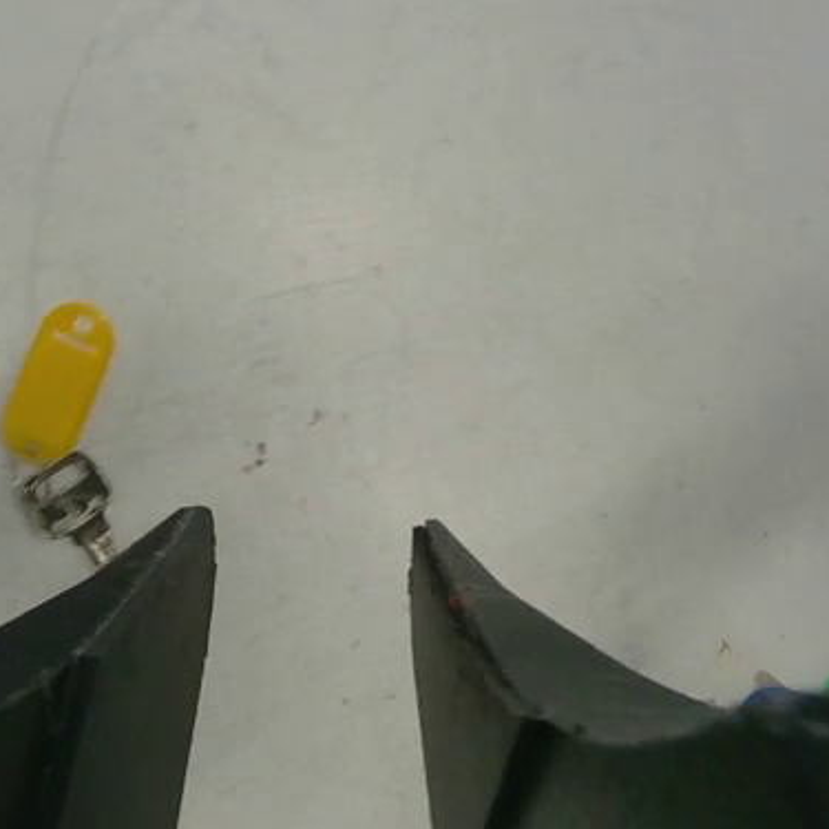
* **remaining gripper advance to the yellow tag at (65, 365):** 9 centimeters
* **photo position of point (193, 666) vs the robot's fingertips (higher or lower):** lower
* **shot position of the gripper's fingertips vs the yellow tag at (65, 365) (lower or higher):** lower
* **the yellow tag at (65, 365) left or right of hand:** left
